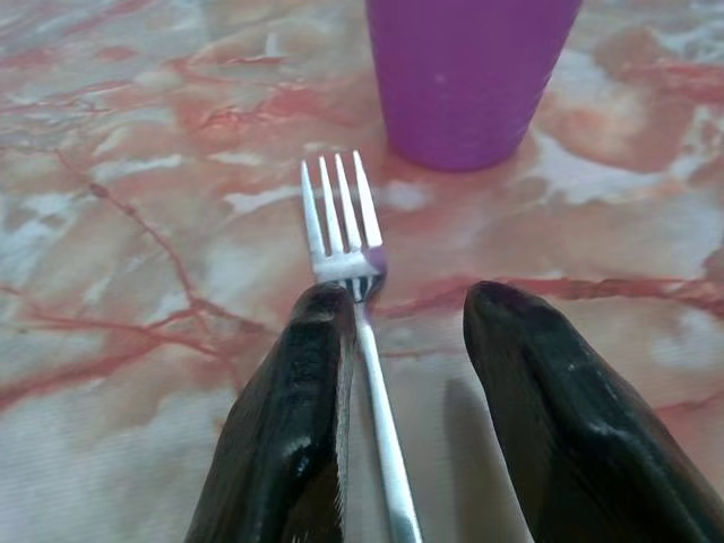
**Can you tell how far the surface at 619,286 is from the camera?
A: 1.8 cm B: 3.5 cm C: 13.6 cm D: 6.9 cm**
C

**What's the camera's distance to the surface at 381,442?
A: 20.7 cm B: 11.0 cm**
B

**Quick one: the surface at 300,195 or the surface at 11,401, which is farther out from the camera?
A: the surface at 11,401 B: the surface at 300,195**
B

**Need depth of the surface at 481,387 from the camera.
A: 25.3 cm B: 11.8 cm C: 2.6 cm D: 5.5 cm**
B

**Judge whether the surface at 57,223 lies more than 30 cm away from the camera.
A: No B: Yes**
A

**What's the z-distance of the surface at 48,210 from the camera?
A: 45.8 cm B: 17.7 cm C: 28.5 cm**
B

